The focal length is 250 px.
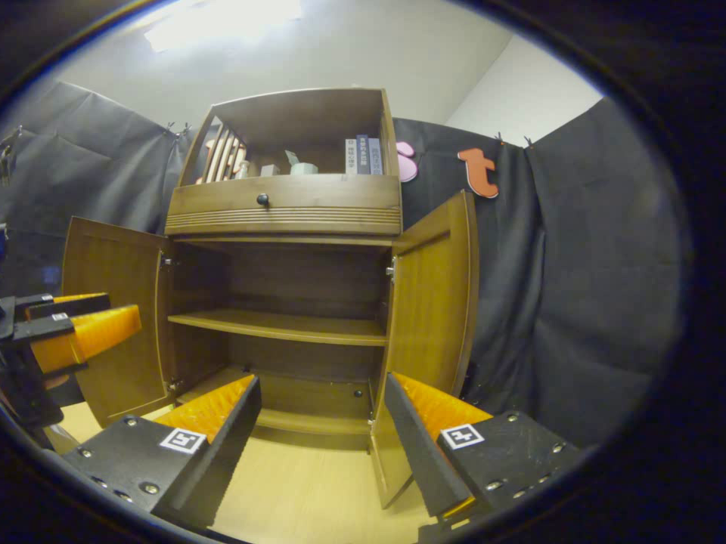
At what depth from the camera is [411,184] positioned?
0.879 metres

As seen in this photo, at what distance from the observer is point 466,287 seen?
0.184 m

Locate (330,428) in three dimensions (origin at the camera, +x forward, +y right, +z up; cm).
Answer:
(41.6, -5.2, -38.3)

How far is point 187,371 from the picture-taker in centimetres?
48.5

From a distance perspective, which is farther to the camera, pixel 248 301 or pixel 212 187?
pixel 248 301

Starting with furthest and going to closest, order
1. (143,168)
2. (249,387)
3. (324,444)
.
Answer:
(143,168) > (324,444) > (249,387)

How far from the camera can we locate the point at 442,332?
0.733ft

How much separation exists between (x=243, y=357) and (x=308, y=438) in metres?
0.437

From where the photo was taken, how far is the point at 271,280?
786mm

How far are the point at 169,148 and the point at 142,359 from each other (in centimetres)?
113.2

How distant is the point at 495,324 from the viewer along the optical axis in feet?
2.569

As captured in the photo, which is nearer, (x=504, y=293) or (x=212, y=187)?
(x=212, y=187)

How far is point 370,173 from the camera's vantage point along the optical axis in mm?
671

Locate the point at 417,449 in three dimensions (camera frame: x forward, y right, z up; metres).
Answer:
(0.079, 0.029, -0.089)

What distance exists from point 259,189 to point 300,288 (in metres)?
0.428

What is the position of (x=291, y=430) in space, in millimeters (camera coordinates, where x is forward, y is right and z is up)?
(398, -135, -387)

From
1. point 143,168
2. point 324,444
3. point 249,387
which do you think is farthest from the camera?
point 143,168

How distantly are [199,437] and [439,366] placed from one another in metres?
0.212

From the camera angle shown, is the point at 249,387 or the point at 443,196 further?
the point at 443,196

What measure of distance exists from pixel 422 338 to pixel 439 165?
0.896m

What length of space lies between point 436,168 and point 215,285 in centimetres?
98.3

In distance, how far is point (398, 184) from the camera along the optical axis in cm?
46.9

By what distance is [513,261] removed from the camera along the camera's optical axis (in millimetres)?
799
